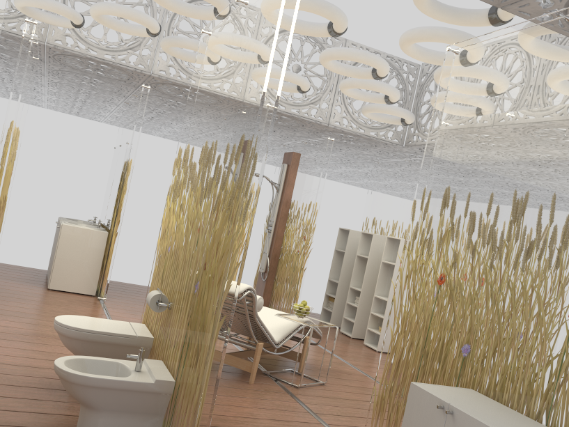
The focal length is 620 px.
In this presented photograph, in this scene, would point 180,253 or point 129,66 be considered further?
point 129,66

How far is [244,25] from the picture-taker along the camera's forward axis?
3.45 metres

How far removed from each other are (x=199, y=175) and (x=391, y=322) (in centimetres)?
147

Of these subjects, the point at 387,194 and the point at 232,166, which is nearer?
the point at 232,166

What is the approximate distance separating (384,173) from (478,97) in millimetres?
5818

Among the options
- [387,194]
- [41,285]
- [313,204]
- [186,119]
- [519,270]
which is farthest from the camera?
[387,194]

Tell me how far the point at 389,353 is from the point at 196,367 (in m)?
1.29

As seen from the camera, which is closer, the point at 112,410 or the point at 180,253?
the point at 112,410

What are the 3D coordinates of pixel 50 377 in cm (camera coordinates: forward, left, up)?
(410, 157, -110)

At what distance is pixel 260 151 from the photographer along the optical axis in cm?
298

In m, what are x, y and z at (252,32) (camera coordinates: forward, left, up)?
(3.27, 0.17, 0.95)

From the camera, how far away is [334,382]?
5.65 m

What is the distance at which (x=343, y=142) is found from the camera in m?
9.75

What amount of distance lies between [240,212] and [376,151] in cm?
737

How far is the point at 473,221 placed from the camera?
3255mm

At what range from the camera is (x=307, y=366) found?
20.1 feet

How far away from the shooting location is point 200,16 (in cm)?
564

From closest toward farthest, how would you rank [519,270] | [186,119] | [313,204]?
[519,270]
[186,119]
[313,204]

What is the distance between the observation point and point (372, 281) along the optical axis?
8.48m

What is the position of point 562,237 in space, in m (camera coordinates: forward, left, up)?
(2.69, -1.21, -0.11)

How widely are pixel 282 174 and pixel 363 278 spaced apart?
6.43 feet

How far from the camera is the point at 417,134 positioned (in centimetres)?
875

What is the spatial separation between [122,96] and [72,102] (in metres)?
2.51
